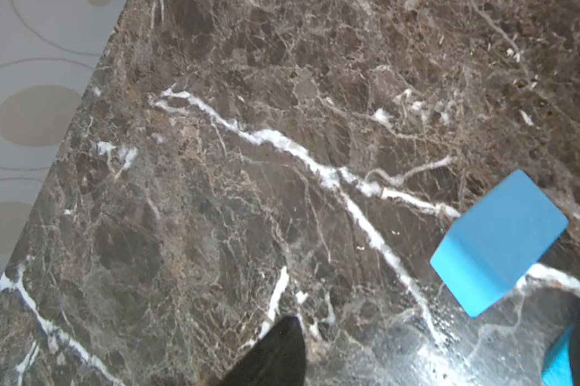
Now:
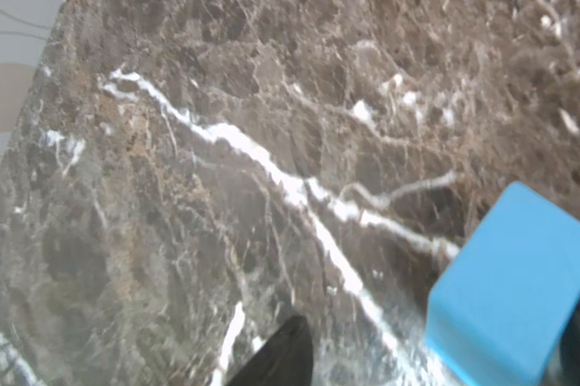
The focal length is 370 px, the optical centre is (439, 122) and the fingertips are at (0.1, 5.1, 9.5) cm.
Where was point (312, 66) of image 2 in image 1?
[341, 83]
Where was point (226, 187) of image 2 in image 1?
[271, 178]
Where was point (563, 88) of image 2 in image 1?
[522, 96]
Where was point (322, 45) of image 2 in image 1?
[349, 68]
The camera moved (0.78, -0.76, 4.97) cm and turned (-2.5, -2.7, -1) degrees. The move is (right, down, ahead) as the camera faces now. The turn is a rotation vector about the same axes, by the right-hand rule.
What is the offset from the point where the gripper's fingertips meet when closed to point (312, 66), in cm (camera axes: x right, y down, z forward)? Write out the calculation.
In image 1: (341, 83)
Lens distortion: small
With the camera's turn undone = (341, 83) rotated by (2.5, 2.7, 1) degrees = (360, 66)
Shift in x = 360 − 312 = 48 px
Pixels from centre = 360 − 439 = -79 px
Depth = (focal length × move right − pixels from centre × move ahead) ÷ shift = (370 × 0.78 − (-79) × 4.97) ÷ 48 = (288.6 − (-392.63)) ÷ 48 = 681.23 ÷ 48 = 14.2 cm
Right of the camera ≈ -4.9 cm
Down from the camera ≈ -2.0 cm
From the fingertips = (right, down, depth) − fingertips = (-4.9, -2.0, 14.2) − (0.1, 5.1, 9.5) = (-5.0, -7.1, 4.7) cm
Would the fingertips close on that exact spot? no
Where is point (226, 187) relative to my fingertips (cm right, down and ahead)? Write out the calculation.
In image 1: (271, 178)
Lens distortion: small
With the camera's turn undone = (271, 178) rotated by (2.5, 2.7, 1) degrees = (292, 158)
Shift in x = 292 − 226 = 66 px
Pixels from centre = 292 − 439 = -147 px
Depth = (focal length × move right − pixels from centre × move ahead) ÷ shift = (370 × 0.78 − (-147) × 4.97) ÷ 66 = (288.6 − (-730.59)) ÷ 66 = 1019.19 ÷ 66 = 15.4 cm
Right of the camera ≈ -8.8 cm
Down from the camera ≈ 2.5 cm
From the fingertips = (right, down, depth) − fingertips = (-8.8, 2.5, 15.4) − (0.1, 5.1, 9.5) = (-8.9, -2.6, 5.9) cm
Would the fingertips close on that exact spot? no
